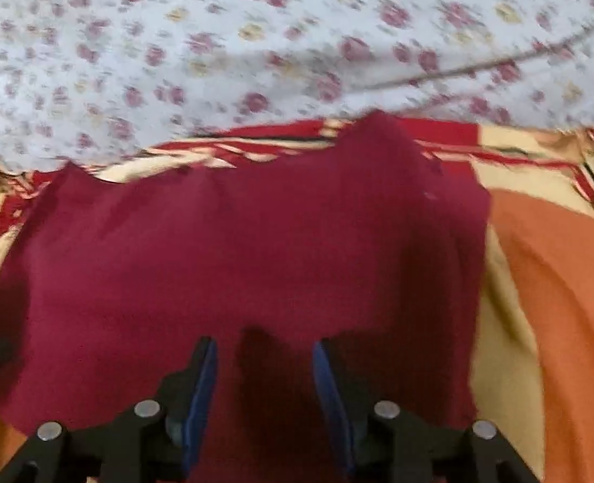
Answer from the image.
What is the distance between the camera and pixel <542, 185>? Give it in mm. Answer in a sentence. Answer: The picture puts pixel <542, 185> at a depth of 216 millimetres.
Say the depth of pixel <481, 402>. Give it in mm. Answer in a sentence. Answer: Pixel <481, 402> appears at a camera distance of 125 millimetres.
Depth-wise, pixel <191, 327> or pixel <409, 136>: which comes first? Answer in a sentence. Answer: Comparing pixel <191, 327> with pixel <409, 136>, the nearer to the camera is pixel <191, 327>.
